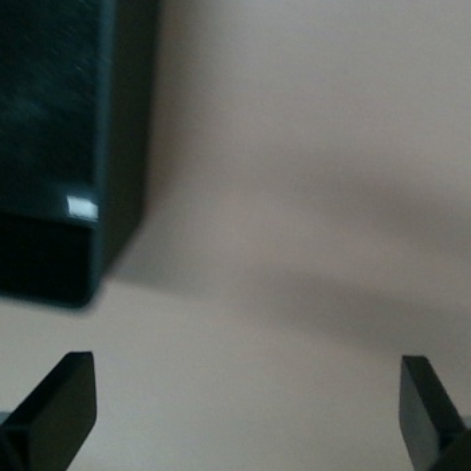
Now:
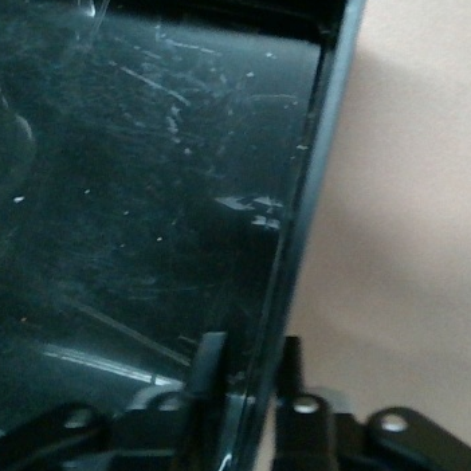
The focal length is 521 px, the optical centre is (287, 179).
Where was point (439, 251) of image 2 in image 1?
[255, 64]
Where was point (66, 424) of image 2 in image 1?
on the gripper
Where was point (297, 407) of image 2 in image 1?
on the gripper
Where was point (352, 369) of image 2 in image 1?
[209, 148]
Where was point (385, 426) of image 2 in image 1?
on the gripper
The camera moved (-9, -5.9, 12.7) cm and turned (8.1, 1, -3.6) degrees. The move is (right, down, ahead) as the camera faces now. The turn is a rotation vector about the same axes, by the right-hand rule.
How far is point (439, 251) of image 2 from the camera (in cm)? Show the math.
Same point in image 1: (255, 64)
Lens distortion: small
Corrected for the turn = (255, 64) rotated by (-8.1, -1, 3.6) degrees = (251, 137)
Shift in x = 251 - 439 = -188 px
Pixels from centre = 251 - 287 = -36 px
Depth = (focal length * move right - pixels from centre * move ahead) / shift = (521 * (-9) - (-36) * 12.7) / (-188) = (-4689 - (-457.2)) / (-188) = -4231.8 / (-188) = 22.5 cm
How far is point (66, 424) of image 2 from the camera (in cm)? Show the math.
Same point in image 1: it moves with the camera, so can't triangulate
Estimated depth ≈ 10.8 cm
